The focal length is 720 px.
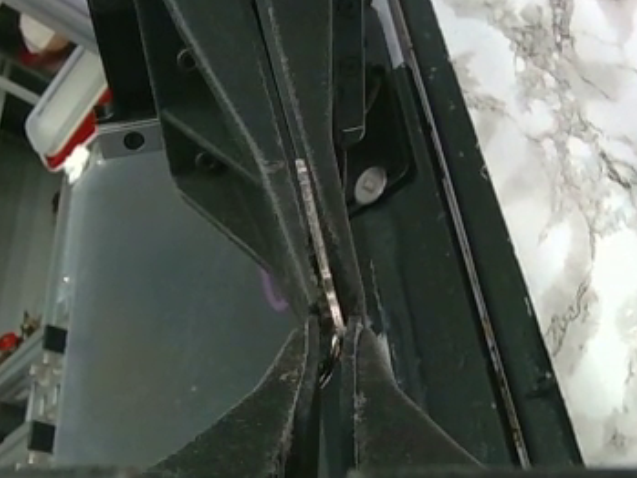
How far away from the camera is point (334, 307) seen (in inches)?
6.14

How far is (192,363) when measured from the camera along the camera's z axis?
60.2 cm

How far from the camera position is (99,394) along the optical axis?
70.8cm

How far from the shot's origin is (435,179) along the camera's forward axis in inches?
18.54

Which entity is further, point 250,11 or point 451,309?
point 451,309

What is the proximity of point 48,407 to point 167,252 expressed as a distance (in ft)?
0.76

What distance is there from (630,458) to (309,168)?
23.0 centimetres

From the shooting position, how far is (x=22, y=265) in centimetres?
263.5

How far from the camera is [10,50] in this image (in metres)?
2.53

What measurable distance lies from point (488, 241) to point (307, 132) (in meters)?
0.28

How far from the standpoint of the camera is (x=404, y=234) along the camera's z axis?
47.2cm

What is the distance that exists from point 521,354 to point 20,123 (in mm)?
2721

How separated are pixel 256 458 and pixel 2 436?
0.86 meters

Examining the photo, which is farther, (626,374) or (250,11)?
(626,374)

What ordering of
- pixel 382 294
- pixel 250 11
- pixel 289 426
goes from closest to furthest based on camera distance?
pixel 289 426 → pixel 250 11 → pixel 382 294

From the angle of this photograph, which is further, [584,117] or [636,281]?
[584,117]

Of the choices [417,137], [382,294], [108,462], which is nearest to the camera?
[382,294]

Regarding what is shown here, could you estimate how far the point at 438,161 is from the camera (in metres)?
0.48

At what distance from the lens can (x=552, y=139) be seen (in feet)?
1.34

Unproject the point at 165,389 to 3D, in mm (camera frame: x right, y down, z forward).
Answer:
(-130, 129, 620)

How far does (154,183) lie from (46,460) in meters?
0.31

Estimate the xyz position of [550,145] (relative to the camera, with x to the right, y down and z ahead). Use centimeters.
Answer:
(13.4, -5.4, 40.6)

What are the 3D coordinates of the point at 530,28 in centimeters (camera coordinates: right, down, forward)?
(13.7, -13.6, 45.5)
